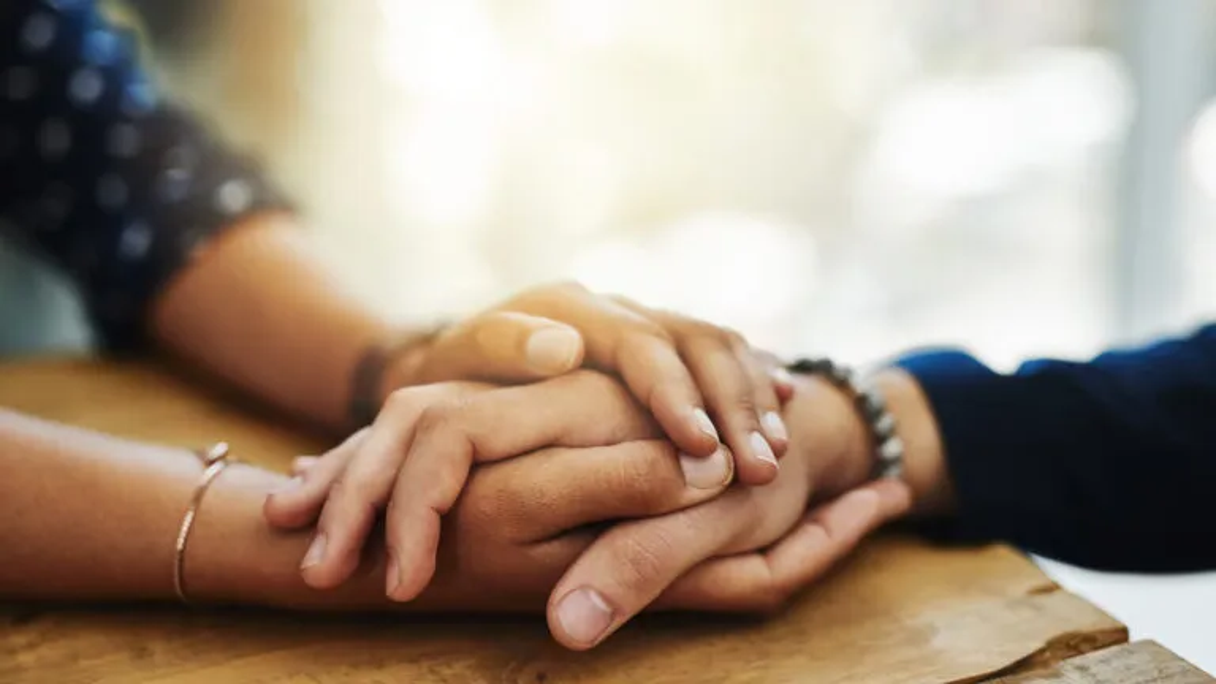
Q1. Estimate, in the real 3D scene, the distance from the thin gold bracelet at (x=205, y=482) to the black beaded bracelet at (x=868, y=412).
A) 233 millimetres
B) 106 millimetres
A1. A) 233 millimetres

